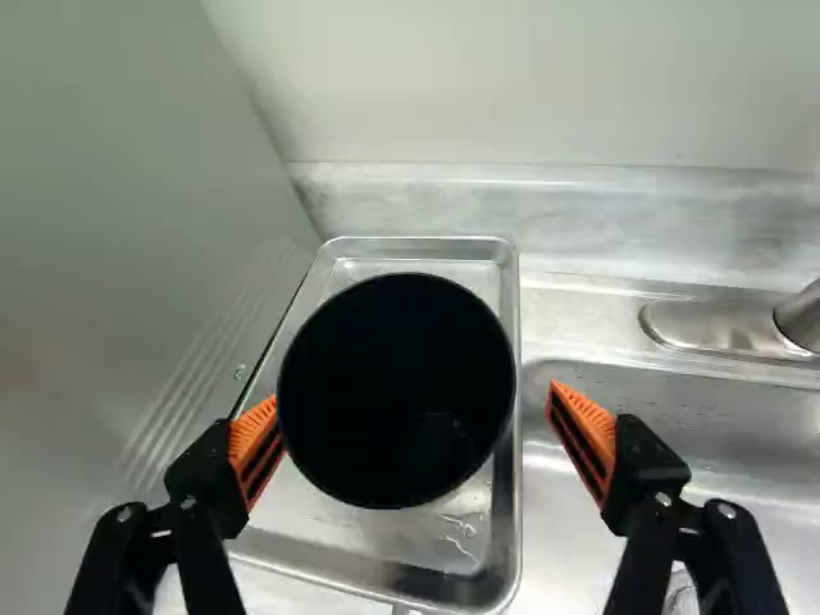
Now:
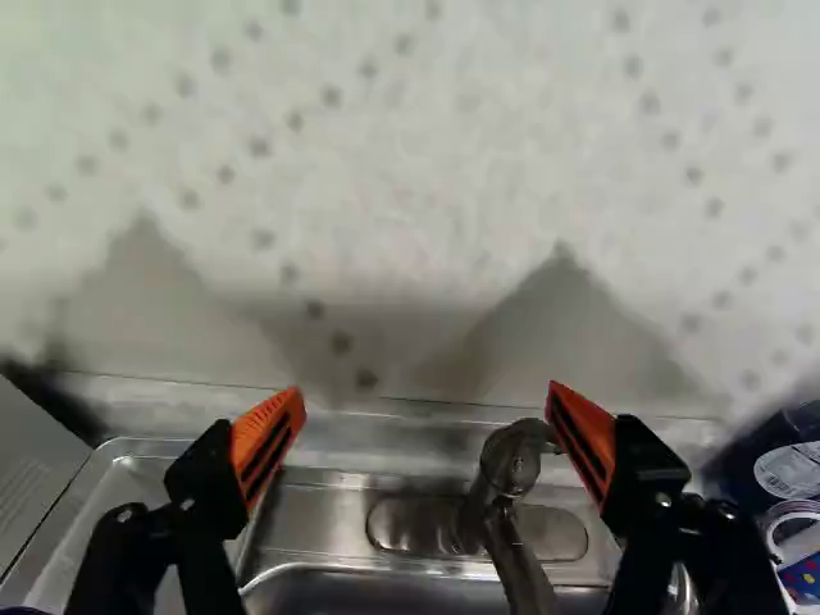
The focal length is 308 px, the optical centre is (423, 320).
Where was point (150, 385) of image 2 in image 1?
[376, 166]
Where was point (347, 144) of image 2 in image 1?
out of view
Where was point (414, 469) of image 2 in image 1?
[685, 277]
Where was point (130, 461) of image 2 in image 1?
[350, 266]
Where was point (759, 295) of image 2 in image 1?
out of view
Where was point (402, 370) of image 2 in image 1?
[741, 103]
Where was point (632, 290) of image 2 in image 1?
out of view
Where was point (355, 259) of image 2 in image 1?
out of view
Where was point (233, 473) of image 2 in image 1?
on the gripper
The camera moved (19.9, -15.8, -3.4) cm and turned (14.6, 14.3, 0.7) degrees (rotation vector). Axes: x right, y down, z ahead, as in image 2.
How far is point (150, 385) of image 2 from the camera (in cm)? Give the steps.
In image 1: (376, 166)
Lens distortion: small
Corrected for the turn = (376, 166) rotated by (-14.6, -14.3, -0.7) degrees = (299, 249)
Disparity in x = 299 - 150 = 149 px
Pixels from centre = 299 - 423 = -124 px
Depth = (focal length * move right - pixels from centre * move ahead) / disparity = (308 * 19.9 - (-124) * (-3.4)) / 149 = (6129.2 - 421.6) / 149 = 5707.6 / 149 = 38.3 cm
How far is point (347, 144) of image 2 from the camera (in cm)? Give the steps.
In image 1: out of view, so can't triangulate
Estimated depth ≈ 19.8 cm
